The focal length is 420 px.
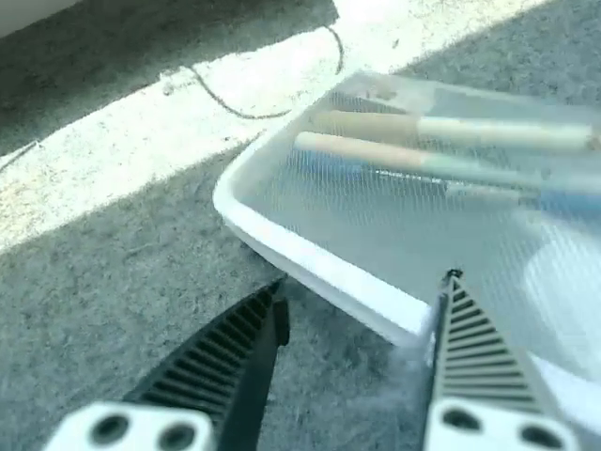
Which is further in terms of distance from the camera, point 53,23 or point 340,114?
point 53,23

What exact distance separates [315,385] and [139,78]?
239mm

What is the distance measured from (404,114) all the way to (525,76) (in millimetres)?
83

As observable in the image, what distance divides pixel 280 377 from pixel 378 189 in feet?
0.363

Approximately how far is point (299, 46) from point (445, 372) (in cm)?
26.2

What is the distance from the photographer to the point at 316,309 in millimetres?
223

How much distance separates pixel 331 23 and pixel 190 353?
27.0 cm

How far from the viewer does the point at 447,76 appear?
270mm

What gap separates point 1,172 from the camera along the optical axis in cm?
28.5

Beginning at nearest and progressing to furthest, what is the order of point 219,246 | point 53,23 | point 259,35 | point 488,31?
point 219,246 → point 488,31 → point 259,35 → point 53,23

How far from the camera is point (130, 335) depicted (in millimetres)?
231

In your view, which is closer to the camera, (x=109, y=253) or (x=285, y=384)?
(x=285, y=384)

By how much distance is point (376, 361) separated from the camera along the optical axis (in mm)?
210

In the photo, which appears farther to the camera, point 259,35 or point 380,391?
point 259,35

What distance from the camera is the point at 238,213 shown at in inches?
8.01

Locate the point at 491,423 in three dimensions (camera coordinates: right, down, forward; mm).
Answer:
(32, 33, 71)

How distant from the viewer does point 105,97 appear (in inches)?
11.80

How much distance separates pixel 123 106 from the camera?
0.294 meters

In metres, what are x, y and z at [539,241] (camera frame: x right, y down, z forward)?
(0.110, 0.007, 0.197)

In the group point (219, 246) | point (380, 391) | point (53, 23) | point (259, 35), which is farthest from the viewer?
point (53, 23)

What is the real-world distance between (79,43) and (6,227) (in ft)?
0.498

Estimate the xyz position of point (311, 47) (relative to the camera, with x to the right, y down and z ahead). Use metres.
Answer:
(0.007, -0.124, 0.294)

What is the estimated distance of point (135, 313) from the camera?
23.6cm
